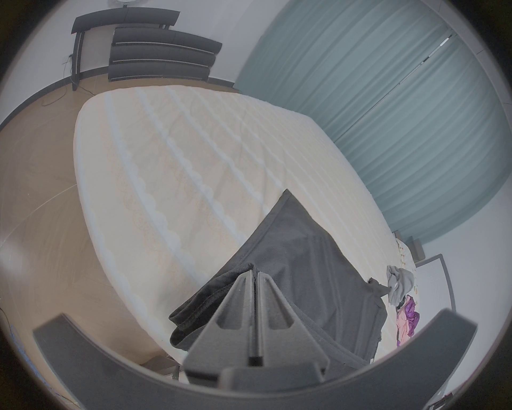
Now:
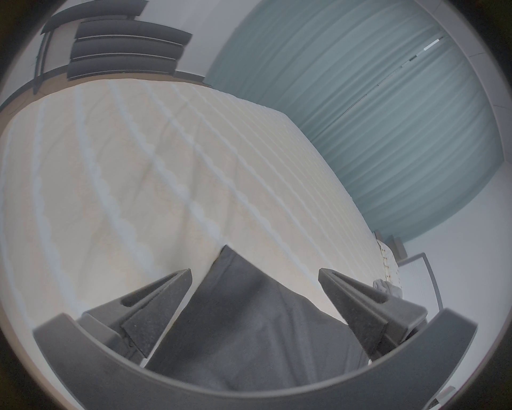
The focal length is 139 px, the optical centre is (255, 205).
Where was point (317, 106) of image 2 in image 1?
[339, 110]
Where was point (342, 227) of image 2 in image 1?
[358, 211]
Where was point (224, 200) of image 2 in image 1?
[281, 171]
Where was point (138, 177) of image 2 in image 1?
[237, 151]
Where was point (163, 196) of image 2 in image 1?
[252, 162]
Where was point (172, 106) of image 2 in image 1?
[238, 112]
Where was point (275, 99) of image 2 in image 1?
[301, 103]
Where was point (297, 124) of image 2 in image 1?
[321, 126]
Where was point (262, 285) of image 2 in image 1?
[304, 214]
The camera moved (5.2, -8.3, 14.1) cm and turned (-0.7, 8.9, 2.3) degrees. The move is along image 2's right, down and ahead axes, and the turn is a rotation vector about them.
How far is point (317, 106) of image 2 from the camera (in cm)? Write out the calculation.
Match in image 1: (339, 110)
Lens distortion: too large to triangulate
Depth ≈ 108.4 cm
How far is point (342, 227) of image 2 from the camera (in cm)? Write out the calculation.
Match in image 1: (358, 211)
Lens distortion: too large to triangulate
Depth ≈ 48.1 cm
